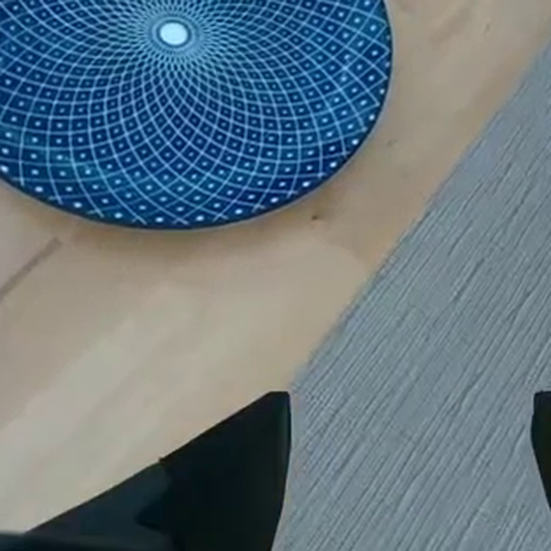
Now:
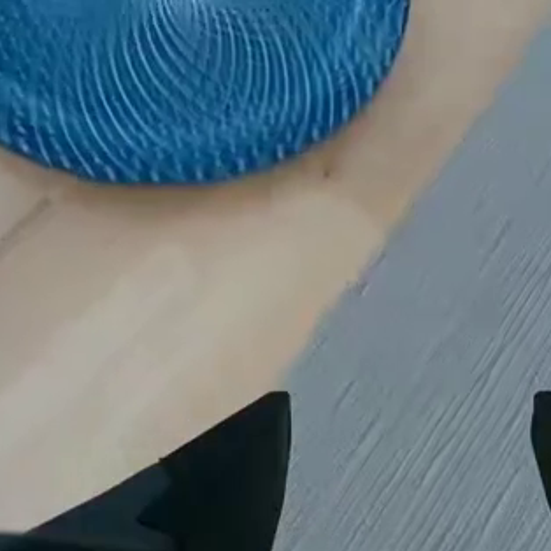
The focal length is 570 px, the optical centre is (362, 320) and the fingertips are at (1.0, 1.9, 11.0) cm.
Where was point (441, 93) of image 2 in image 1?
[419, 147]
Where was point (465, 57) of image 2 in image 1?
[441, 114]
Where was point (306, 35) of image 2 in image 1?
[297, 93]
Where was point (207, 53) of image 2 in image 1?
[208, 106]
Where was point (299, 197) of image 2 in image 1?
[291, 241]
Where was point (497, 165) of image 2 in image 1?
[471, 211]
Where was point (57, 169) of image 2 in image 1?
[68, 210]
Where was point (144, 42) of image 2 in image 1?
[150, 95]
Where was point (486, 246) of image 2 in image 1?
[461, 284]
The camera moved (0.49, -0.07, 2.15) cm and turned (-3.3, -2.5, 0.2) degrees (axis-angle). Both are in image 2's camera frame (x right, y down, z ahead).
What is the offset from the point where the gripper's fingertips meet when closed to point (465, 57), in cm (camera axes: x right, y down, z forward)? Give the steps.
Match in image 1: (441, 114)
Lens distortion: small
Corrected for the turn = (441, 114) rotated by (3.3, 2.5, -0.2) degrees = (468, 74)
Parallax in y = 74 - 57 = 17 px
Pixels from centre = 74 - 320 = -246 px
Depth = (focal length * move down - pixels from centre * move ahead) / parallax = (570 * (-0.07) - (-246) * 2.15) / 17 = (-39.9 - (-528.9)) / 17 = 489 / 17 = 28.8 cm
Right of the camera = (x - centre x) * depth / focal length = (465 - 362) * 28.8 / 570 = 5.2 cm
Down from the camera = (y - centre y) * depth / focal length = (57 - 320) * 28.8 / 570 = -13.3 cm
From the fingertips = (right, down, depth) - fingertips = (5.2, -13.3, 28.8) - (1.0, 1.9, 11.0) = (4.2, -15.2, 17.8) cm
Between the fingers? no
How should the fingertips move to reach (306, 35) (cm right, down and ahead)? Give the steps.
Match in image 1: (297, 93)
Lens distortion: small
Corrected for the turn = (297, 93) rotated by (3.3, 2.5, -0.2) degrees = (320, 55)
Parallax in y = 55 - 35 = 20 px
Pixels from centre = 55 - 320 = -265 px
Depth = (focal length * move down - pixels from centre * move ahead) / parallax = (570 * (-0.07) - (-265) * 2.15) / 20 = (-39.9 - (-569.75)) / 20 = 529.85 / 20 = 26.5 cm
Right of the camera = (x - centre x) * depth / focal length = (306 - 362) * 26.5 / 570 = -2.6 cm
Down from the camera = (y - centre y) * depth / focal length = (35 - 320) * 26.5 / 570 = -13.2 cm
From the fingertips = (right, down, depth) - fingertips = (-2.6, -13.2, 26.5) - (1.0, 1.9, 11.0) = (-3.6, -15.1, 15.5) cm
Between the fingers? no
